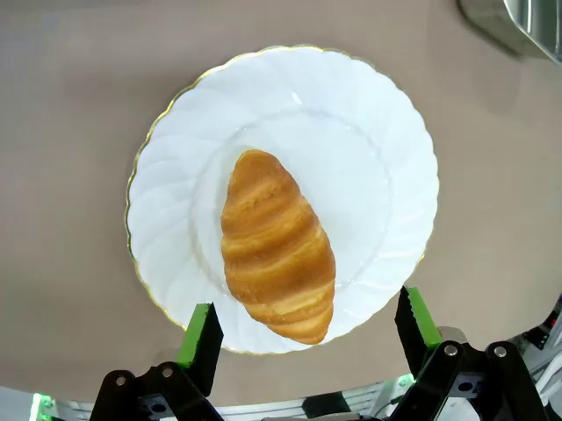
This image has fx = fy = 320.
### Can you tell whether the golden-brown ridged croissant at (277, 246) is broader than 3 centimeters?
Yep

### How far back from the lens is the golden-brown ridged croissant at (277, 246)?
Roughly 17.8 centimeters from the viewpoint.

